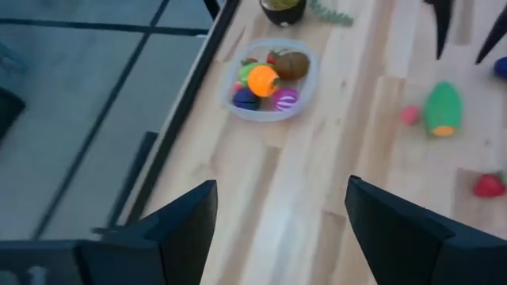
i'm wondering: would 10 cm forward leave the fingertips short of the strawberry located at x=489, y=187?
yes
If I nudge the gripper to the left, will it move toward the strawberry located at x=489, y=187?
no
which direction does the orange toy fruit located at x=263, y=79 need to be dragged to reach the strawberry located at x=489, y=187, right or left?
right
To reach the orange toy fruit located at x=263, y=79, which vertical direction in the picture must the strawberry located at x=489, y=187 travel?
up
